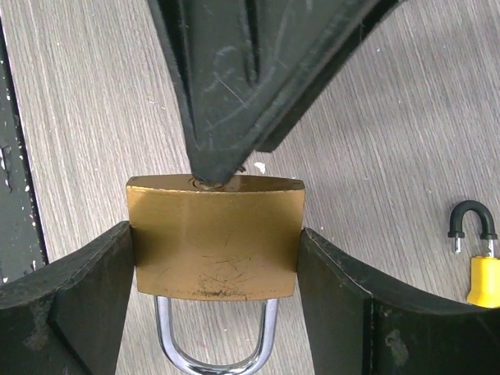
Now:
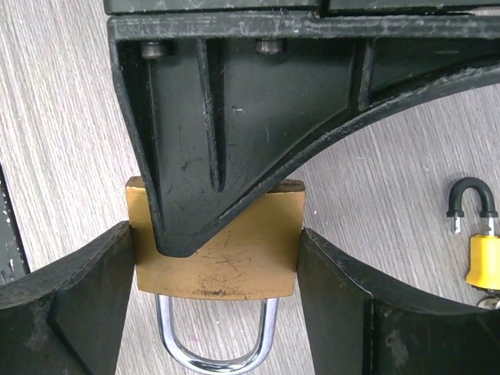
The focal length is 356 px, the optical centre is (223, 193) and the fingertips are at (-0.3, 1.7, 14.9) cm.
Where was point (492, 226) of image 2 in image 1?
[492, 247]
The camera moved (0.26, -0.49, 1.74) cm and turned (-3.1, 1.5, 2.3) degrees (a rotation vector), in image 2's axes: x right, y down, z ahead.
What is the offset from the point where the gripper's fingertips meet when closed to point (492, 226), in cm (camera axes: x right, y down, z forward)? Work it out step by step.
In image 1: (492, 247)
Lens distortion: small
Without the rotation = (492, 247) rotated by (3.1, -1.5, -2.3) degrees = (478, 216)
Parallax in x = 478 - 492 = -14 px
Pixels from centre = 478 - 223 = 255 px
Depth = (focal length * move right - pixels from centre * move ahead) / parallax = (356 * 0.26 - 255 * 1.74) / (-14) = (92.56 - 443.7) / (-14) = -351.14 / (-14) = 25.1 cm
Right of the camera: about 19.2 cm
Down from the camera: about 2.4 cm
Offset = (right, down, depth) - fingertips = (19.2, 2.4, 25.1) - (-0.3, 1.7, 14.9) = (19.5, 0.7, 10.2) cm
Would the fingertips close on that exact spot? no
